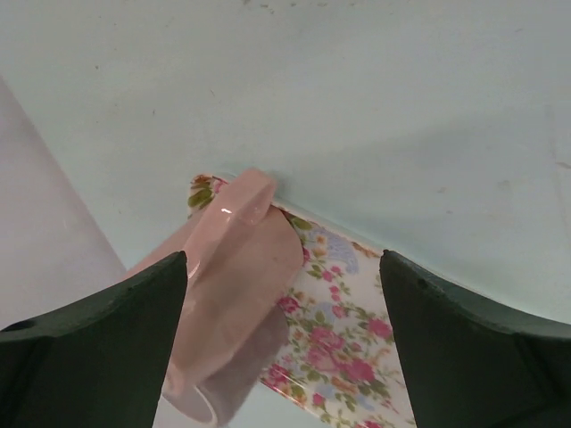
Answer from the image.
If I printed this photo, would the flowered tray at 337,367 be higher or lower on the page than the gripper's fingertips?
lower
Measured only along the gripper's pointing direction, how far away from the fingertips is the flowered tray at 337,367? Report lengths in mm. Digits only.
6
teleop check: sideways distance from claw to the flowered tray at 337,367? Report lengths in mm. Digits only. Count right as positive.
43
